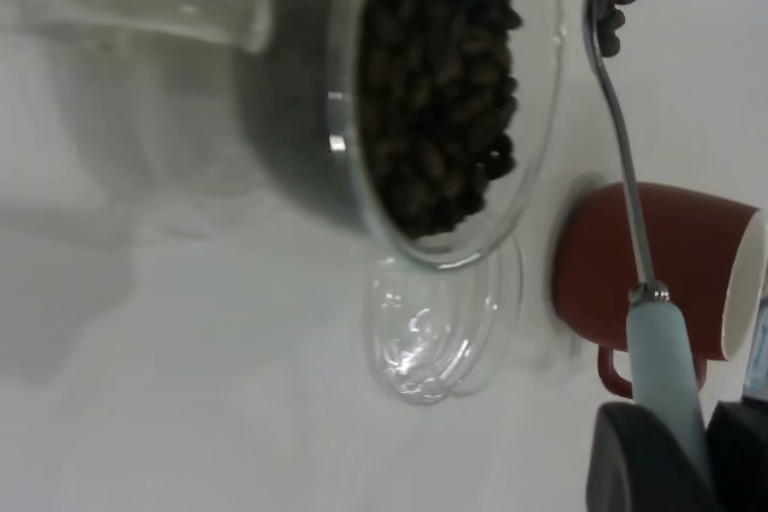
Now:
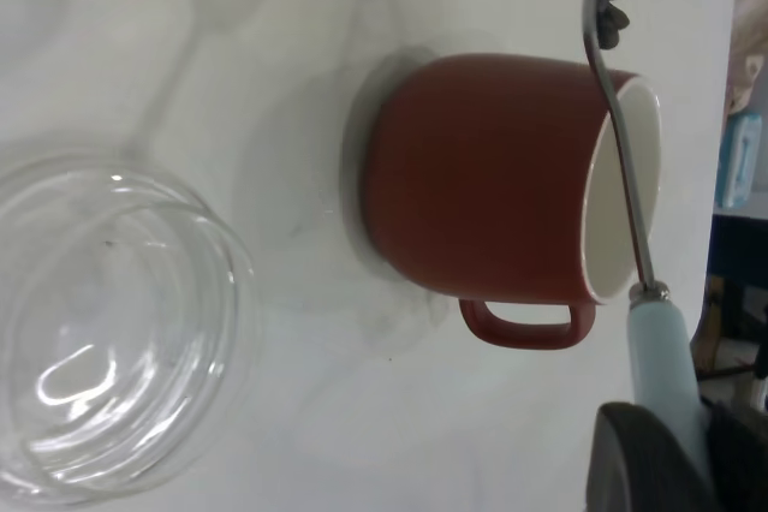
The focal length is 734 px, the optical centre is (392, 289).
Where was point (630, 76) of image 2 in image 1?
[755, 210]
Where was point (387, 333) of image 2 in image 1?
[544, 374]
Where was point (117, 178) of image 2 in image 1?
hidden
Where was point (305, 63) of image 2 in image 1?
[544, 169]
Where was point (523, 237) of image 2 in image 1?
[683, 300]
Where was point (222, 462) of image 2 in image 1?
[451, 425]
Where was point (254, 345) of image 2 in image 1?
[482, 348]
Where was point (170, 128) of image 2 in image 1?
hidden
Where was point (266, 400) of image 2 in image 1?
[479, 391]
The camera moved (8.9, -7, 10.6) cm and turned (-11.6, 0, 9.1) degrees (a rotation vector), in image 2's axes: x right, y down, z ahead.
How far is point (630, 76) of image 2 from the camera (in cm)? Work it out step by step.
In image 1: (755, 210)
Lens distortion: small
Without the rotation = (755, 210) rotated by (11.6, 0, -9.1) degrees = (744, -6)
Parallax in x = 744 - 630 = 114 px
Pixels from centre = 744 - 392 = 352 px
Depth = (focal length * move right - pixels from centre * move ahead) / parallax = (734 * 8.9 - 352 * 10.6) / 114 = (6532.6 - 3731.2) / 114 = 2801.4 / 114 = 24.6 cm
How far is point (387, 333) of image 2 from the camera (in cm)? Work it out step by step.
In image 1: (544, 374)
Lens distortion: small
Without the rotation = (544, 374) rotated by (11.6, 0, -9.1) degrees = (544, 200)
Parallax in x = 544 - 387 = 157 px
Pixels from centre = 544 - 392 = 152 px
Depth = (focal length * move right - pixels from centre * move ahead) / parallax = (734 * 8.9 - 152 * 10.6) / 157 = (6532.6 - 1611.2) / 157 = 4921.4 / 157 = 31.3 cm
